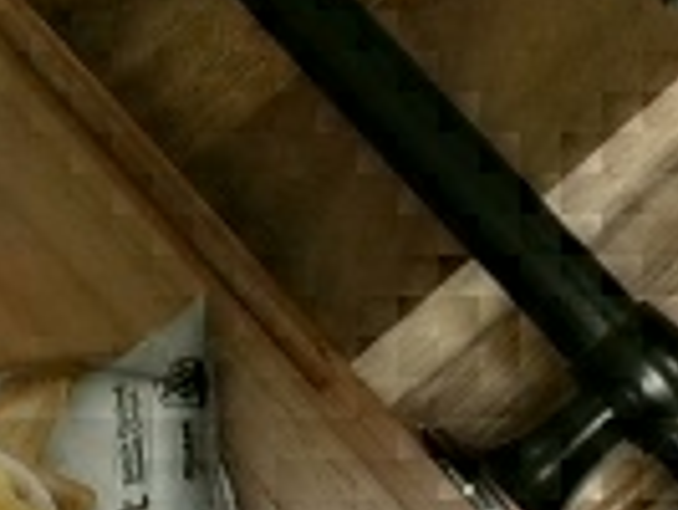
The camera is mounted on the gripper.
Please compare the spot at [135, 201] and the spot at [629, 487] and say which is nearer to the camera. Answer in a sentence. The spot at [135, 201] is closest.
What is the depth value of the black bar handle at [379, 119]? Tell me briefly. Approximately 14.8 inches.
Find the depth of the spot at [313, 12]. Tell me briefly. 14.9 inches.
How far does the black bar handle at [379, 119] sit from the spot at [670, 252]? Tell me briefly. About 4.1 inches apart.
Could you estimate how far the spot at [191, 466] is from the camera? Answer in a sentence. Its depth is about 14.9 inches.
